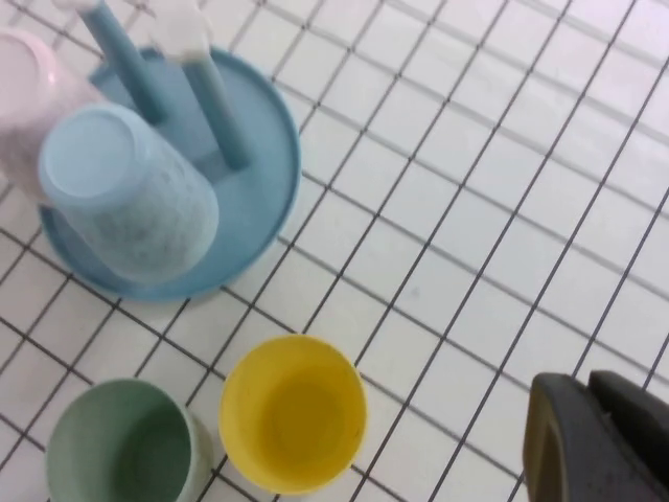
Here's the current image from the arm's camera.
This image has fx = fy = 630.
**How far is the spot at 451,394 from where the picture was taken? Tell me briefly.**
Estimated at 415 millimeters.

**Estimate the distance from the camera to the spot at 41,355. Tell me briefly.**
The spot at 41,355 sits about 435 millimeters away.

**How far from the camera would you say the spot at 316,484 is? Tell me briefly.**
Approximately 328 millimeters.

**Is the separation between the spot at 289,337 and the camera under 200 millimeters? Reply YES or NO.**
NO

